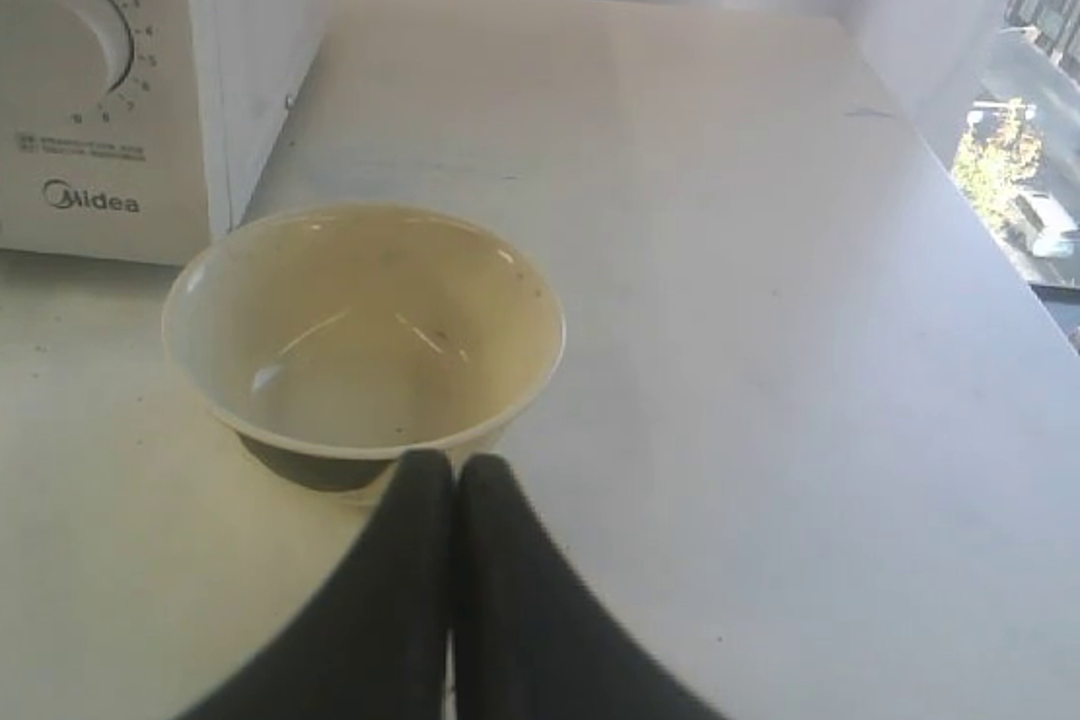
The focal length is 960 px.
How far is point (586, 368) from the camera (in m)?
0.381
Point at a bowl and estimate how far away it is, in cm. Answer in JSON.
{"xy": [364, 337], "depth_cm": 37.8}
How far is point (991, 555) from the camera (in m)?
0.321
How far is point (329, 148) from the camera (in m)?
0.505
